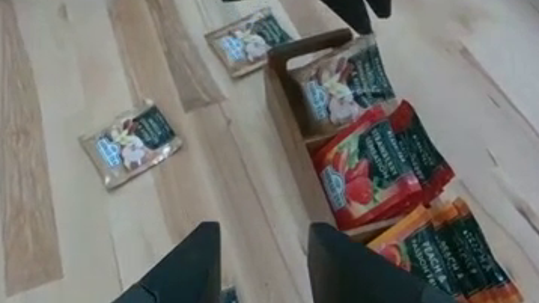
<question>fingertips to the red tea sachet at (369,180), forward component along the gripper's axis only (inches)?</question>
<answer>~8.1 inches.</answer>
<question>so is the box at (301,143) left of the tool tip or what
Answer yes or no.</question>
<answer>No.</answer>
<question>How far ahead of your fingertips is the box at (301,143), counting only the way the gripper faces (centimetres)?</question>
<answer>~24.3 centimetres.</answer>
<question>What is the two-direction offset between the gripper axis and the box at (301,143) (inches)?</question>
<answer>1.9 inches to the right / 2.4 inches down.</answer>
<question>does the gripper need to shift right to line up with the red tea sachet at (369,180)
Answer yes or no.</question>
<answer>Yes.</answer>
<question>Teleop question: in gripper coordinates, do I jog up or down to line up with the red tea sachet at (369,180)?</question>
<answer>Down.</answer>
